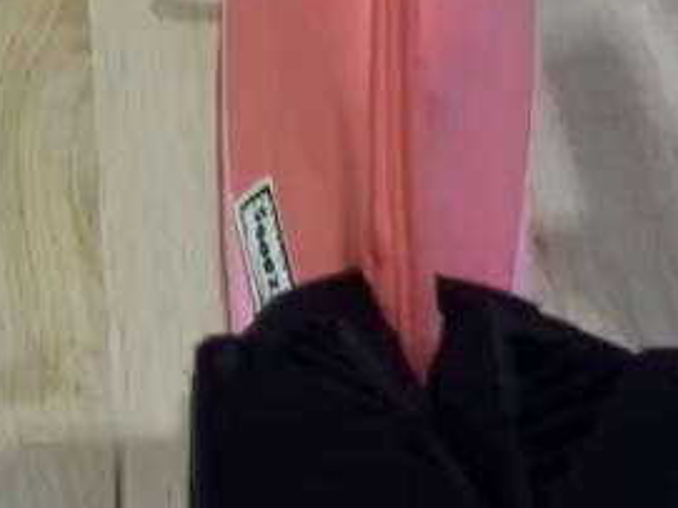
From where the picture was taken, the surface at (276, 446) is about 13 cm away.
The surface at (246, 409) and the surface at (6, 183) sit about 18 cm from each other.
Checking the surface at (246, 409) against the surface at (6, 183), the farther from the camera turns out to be the surface at (6, 183).
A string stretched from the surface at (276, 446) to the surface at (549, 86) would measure 21 cm.
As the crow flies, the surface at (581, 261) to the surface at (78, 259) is 15 cm.
